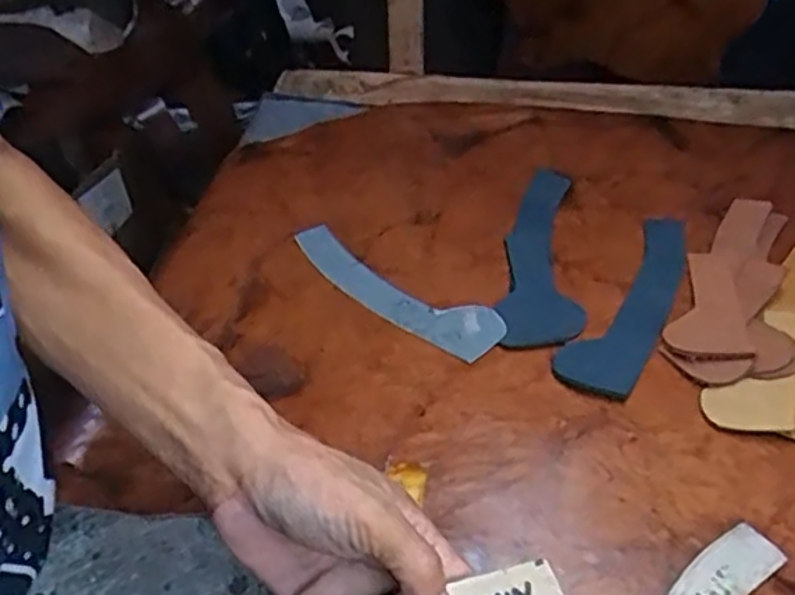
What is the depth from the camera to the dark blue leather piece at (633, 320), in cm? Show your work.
Opposite edges: (683, 223), (571, 386)
Actual size across the line of sight: about 15.1 cm
Apparent size = sqrt((683 - 571)^2 + (386 - 223)^2) = 198 px
Focal length: about 780 px
Depth = focal length * actual size / apparent size = 780 * 15.1 / 198 = 59.5 cm
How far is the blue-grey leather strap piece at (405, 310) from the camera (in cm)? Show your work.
Opposite edges: (294, 238), (500, 341)
Actual size across the line of sight: about 18.2 cm
Apparent size = sqrt((500 - 294)^2 + (341 - 238)^2) = 230 px
Depth = focal length * actual size / apparent size = 780 * 18.2 / 230 = 61.7 cm
